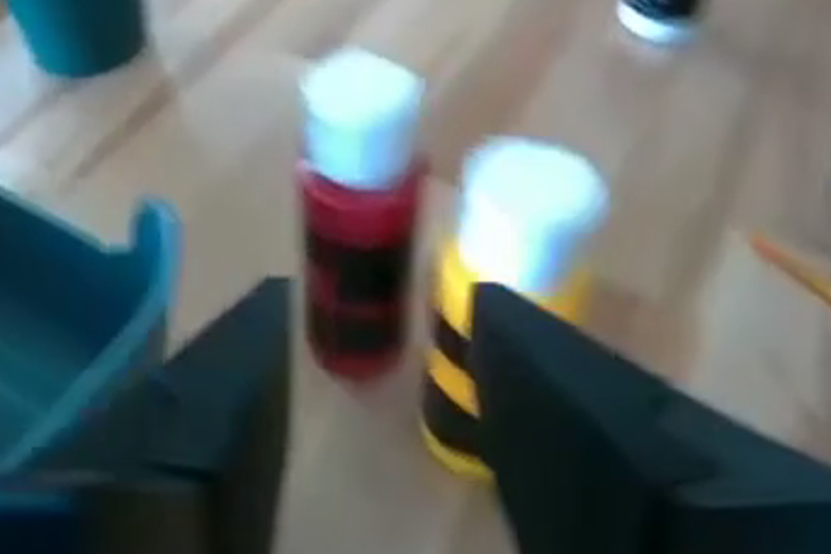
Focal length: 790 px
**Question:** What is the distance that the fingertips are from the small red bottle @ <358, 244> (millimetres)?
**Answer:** 89

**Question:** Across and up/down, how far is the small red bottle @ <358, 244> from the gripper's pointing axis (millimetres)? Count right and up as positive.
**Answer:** [2, -25]

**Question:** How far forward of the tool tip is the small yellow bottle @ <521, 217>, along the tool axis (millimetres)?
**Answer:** 47

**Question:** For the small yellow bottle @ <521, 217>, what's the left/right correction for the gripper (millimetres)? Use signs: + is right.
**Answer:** 31

